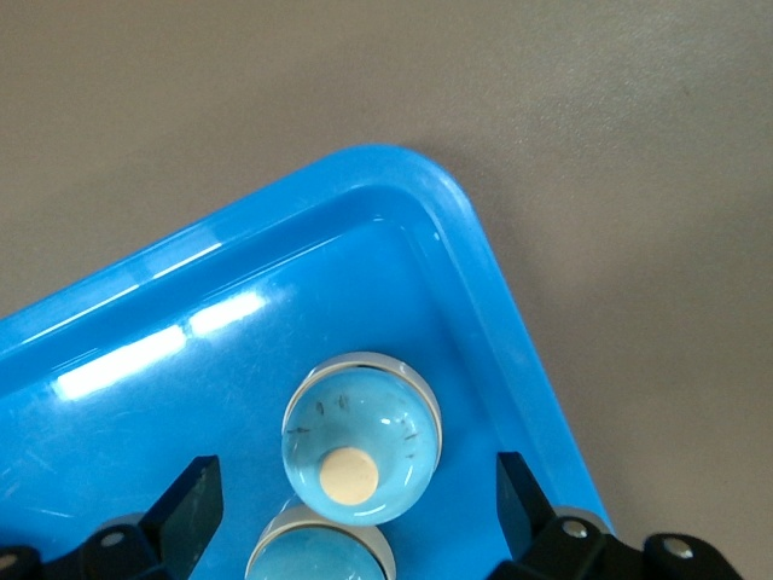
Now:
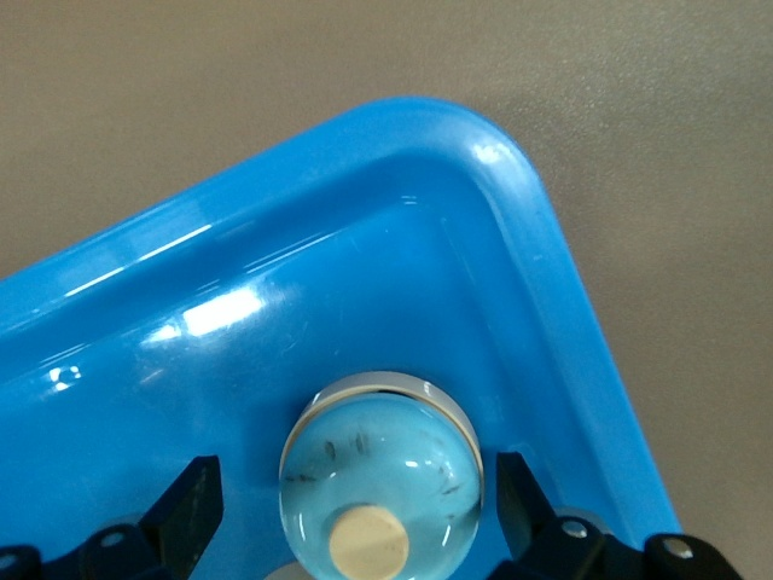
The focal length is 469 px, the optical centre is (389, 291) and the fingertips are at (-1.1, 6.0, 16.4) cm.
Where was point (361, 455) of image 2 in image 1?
[343, 411]
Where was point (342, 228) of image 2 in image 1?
[329, 240]
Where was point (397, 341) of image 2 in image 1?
[373, 327]
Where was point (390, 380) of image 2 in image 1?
[367, 357]
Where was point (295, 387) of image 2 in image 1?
[294, 364]
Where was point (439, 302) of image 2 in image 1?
[404, 297]
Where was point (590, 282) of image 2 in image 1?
[521, 278]
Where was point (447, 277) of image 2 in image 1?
[409, 277]
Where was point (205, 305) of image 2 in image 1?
[217, 305]
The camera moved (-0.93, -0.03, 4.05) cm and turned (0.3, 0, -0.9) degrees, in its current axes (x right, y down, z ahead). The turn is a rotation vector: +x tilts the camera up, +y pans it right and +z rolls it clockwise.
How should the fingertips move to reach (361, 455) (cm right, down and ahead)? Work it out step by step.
Match in image 1: (343, 411)
Lens distortion: small
With the camera's turn undone = (343, 411) rotated by (-0.3, 0, 0.9) degrees = (341, 413)
Parallax in y = 413 - 455 = -42 px
Pixels from centre = 413 - 291 = 122 px
Depth = (focal length · move down - pixels from centre · move ahead) / parallax = (469 · (-0.03) - 122 · 4.05) / (-42) = (-14.07 - 494.1) / (-42) = -508.17 / (-42) = 12.1 cm
Right of the camera = (x - centre x) · depth / focal length = (361 - 389) · 12.1 / 469 = -0.7 cm
Down from the camera = (y - centre y) · depth / focal length = (455 - 291) · 12.1 / 469 = 4.2 cm
Offset = (right, down, depth) - fingertips = (-0.7, 4.2, 12.1) - (-1.1, 6.0, 16.4) = (0.4, -1.8, -4.3) cm
Between the fingers? no
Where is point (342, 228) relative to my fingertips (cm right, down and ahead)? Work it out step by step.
Match in image 1: (329, 240)
Lens distortion: small, but there's too little parallax to triangulate reliably
Depth ≈ 14.6 cm
Right of the camera = (x - centre x) · depth / focal length = (342 - 389) · 14.6 / 469 = -1.5 cm
Down from the camera = (y - centre y) · depth / focal length = (228 - 291) · 14.6 / 469 = -2.0 cm
Offset = (right, down, depth) - fingertips = (-1.5, -2.0, 14.6) - (-1.1, 6.0, 16.4) = (-0.4, -8.0, -1.8) cm
Between the fingers? no
